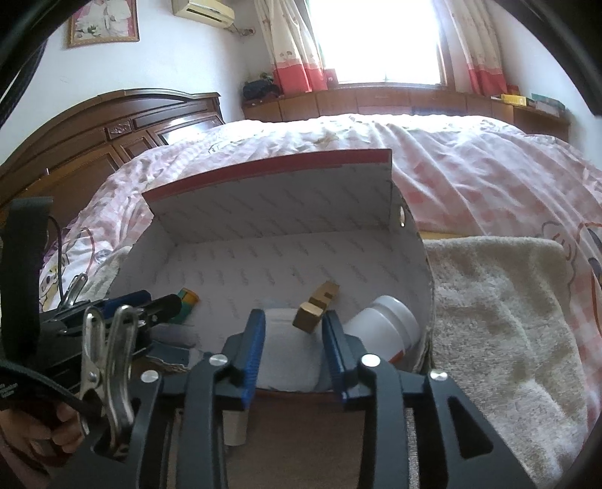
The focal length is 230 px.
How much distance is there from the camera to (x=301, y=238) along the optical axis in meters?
0.238

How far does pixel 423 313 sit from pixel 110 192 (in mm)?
743

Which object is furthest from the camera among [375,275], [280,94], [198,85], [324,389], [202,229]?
[280,94]

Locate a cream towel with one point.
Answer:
[508,301]

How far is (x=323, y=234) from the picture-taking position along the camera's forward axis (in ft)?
0.771

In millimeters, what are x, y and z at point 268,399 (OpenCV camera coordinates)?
(-15, 98, 137)

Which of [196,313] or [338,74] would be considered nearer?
[196,313]

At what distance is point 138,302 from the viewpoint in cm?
18.2

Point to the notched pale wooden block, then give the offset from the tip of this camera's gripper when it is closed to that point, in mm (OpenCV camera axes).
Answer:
[316,307], offset (13, -8, -2)

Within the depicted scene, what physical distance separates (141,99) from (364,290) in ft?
5.077

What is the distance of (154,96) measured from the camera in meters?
0.994

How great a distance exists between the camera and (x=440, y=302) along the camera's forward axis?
152 mm

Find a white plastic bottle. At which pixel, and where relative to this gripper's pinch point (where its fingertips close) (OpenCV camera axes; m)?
(387, 331), offset (0.051, 0.004, -0.017)

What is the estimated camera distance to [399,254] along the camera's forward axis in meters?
0.183

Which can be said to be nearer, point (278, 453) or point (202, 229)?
point (278, 453)

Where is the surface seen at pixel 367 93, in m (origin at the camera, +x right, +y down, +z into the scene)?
(0.707, -1.526, 1.664)

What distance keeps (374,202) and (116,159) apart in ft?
3.847

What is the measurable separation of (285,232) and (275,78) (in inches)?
97.62

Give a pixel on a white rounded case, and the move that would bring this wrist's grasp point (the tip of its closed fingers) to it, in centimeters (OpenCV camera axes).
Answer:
(289,354), offset (-0.2, 1.6, -1.2)

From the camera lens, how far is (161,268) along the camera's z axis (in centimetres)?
26.5

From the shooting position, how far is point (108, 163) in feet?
2.489
